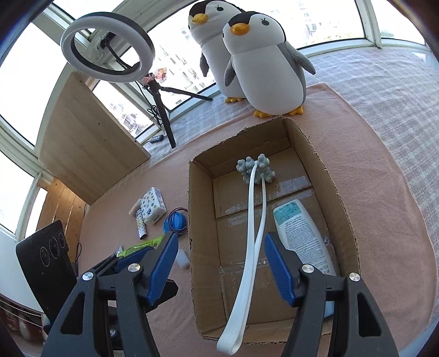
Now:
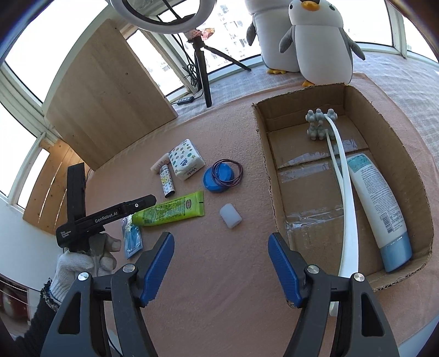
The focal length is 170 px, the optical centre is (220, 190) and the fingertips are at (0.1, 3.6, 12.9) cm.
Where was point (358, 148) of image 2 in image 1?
[297, 189]
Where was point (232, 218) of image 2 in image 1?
[183, 261]
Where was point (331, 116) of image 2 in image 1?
[261, 163]
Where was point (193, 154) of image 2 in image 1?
[155, 204]
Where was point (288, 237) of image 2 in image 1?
[220, 280]
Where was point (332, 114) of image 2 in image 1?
[262, 161]
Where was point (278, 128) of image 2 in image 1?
[221, 173]
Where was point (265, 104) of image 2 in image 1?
[202, 157]
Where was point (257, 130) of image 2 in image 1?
[190, 188]
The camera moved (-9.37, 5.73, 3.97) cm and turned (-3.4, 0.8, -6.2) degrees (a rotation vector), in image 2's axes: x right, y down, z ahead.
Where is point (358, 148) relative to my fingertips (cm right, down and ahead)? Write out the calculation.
Match in image 1: (297, 189)
Lens distortion: too large to triangulate
Depth ≈ 17.9 cm
Right of the camera ≈ 19.9 cm
Down from the camera ≈ -6.1 cm
Offset = (right, down, depth) - fingertips = (19.9, -6.1, 17.9) - (0.1, 3.6, 12.9) = (19.8, -9.7, 5.0) cm
Would the fingertips close on that exact spot? no
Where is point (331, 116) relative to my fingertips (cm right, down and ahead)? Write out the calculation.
Match in image 1: (261, 163)
Lens distortion: too large to triangulate
Depth ≈ 17.2 cm
Right of the camera ≈ 14.7 cm
Down from the camera ≈ -9.8 cm
Offset = (right, down, depth) - fingertips = (14.7, -9.8, 17.2) - (0.1, 3.6, 12.9) = (14.6, -13.4, 4.3) cm
Would the fingertips close on that exact spot? no
